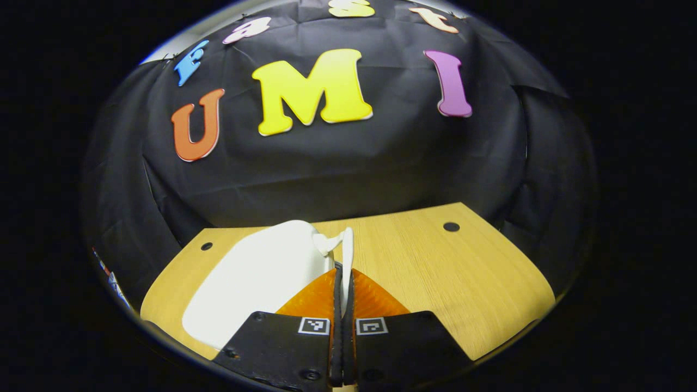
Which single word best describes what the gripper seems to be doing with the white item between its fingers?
Grasping
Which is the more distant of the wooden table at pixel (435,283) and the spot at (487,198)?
From the camera's viewpoint, the farther of the wooden table at pixel (435,283) and the spot at (487,198) is the spot at (487,198).
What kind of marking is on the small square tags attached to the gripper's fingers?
The tags carry a blocky black-and-white pattern, like a fiducial marker.
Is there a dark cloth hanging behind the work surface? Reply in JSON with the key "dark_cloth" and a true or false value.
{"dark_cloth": true}
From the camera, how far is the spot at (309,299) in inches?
The photo places the spot at (309,299) at a depth of 3.6 inches.
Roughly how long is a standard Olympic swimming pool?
A standard Olympic swimming pool is 50 metres long.
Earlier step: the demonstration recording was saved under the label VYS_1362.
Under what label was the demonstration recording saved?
The demonstration recording was saved under the label VYS_1362.
